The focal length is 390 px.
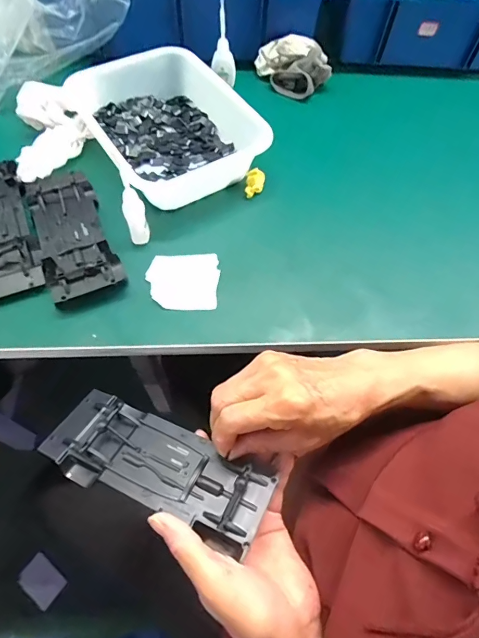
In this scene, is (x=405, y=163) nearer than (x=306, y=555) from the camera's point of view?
No

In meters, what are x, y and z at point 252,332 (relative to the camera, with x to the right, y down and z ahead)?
(0.014, 0.014, 0.420)

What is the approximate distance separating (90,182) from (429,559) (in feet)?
1.68

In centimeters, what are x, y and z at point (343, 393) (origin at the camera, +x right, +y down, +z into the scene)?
(8.2, 5.8, 31.1)

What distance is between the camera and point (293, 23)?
577 mm

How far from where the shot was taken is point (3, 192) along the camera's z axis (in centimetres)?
46.4

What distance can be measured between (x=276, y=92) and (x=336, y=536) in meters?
0.60

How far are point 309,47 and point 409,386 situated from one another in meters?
0.53

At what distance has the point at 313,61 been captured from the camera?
58.2 cm

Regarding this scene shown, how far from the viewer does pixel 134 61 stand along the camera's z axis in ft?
1.76

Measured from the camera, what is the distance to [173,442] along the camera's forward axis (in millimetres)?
338

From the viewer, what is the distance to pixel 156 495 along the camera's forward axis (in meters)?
0.31

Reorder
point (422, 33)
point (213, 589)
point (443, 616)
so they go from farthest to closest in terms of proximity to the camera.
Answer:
point (422, 33)
point (213, 589)
point (443, 616)

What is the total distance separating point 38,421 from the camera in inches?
38.93

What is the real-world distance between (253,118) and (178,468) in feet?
1.34

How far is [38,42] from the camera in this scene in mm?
594

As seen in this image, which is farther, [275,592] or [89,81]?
[89,81]

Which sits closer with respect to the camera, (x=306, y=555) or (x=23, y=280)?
(x=306, y=555)

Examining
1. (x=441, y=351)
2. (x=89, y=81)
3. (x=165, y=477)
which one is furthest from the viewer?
(x=89, y=81)

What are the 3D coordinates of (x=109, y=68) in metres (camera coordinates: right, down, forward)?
(-0.177, -0.340, 0.535)

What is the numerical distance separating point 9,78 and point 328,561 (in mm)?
680

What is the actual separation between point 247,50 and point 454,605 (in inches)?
27.41

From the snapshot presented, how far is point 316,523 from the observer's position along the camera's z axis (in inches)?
13.05
